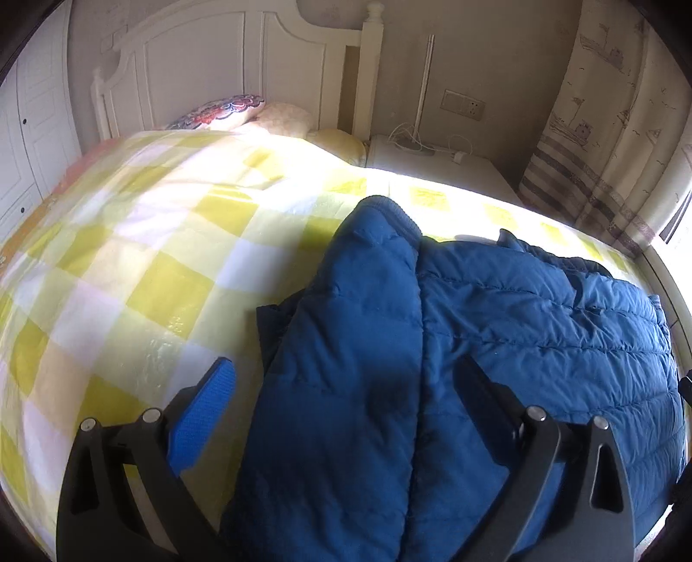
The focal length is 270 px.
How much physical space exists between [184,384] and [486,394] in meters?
0.17

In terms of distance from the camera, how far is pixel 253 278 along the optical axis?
0.22 meters

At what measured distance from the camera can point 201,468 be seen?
117 mm

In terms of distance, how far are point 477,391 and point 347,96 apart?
3.415 feet

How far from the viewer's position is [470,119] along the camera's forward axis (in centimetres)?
82.5

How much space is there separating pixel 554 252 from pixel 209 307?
0.43m

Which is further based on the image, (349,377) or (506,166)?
(506,166)

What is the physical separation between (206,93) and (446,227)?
113.8cm

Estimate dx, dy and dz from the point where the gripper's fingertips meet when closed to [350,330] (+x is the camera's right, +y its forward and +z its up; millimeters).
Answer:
(3, 3, 12)

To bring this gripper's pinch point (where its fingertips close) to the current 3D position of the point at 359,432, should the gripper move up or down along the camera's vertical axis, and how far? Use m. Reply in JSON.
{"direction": "down", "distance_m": 0.029}

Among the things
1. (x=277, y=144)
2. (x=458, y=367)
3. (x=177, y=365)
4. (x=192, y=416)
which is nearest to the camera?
(x=192, y=416)

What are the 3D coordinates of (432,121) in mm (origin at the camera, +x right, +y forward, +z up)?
(341, 866, 639)

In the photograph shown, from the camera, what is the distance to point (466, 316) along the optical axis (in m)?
0.15

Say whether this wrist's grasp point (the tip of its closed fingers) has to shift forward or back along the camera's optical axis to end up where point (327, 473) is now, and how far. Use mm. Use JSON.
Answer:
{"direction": "back", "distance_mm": 41}

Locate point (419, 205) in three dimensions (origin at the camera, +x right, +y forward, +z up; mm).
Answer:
(95, 324, 103)

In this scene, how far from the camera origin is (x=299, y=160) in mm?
347

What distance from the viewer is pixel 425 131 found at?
2.963 feet

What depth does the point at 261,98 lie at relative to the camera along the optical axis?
2.392 feet

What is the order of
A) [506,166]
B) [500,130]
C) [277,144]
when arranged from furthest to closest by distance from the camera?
[506,166]
[500,130]
[277,144]

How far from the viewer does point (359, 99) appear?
2.657ft

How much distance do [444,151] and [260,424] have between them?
1.04m

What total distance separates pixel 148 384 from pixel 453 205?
38.8cm

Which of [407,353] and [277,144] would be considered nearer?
[407,353]

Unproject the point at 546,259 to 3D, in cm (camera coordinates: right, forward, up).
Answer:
(24.3, 25.5, 3.1)

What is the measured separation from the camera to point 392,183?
354 millimetres

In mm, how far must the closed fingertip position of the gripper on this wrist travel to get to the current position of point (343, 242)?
71

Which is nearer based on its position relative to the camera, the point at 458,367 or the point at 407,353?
the point at 458,367
